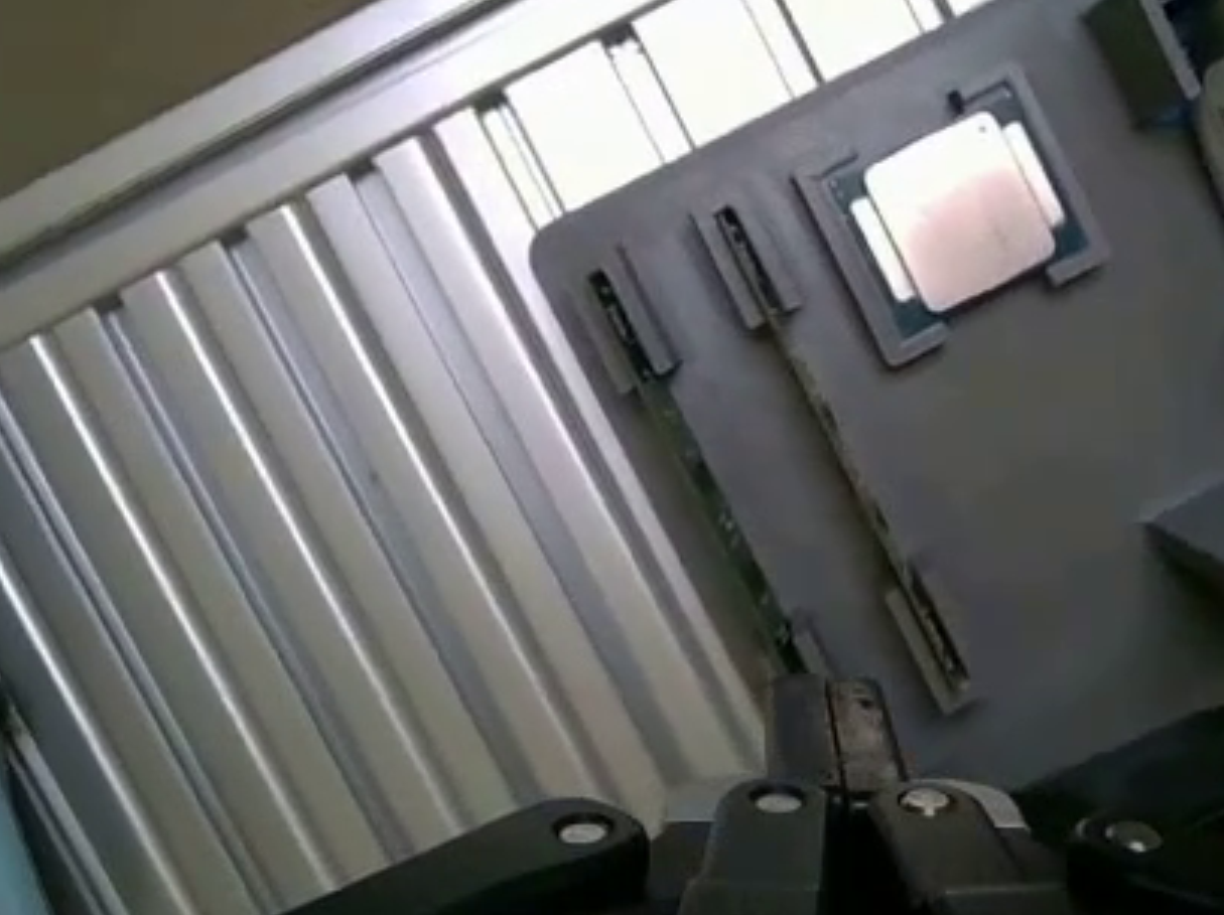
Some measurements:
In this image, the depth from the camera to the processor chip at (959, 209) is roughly 12.0 in.
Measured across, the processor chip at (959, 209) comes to 2.0 in.
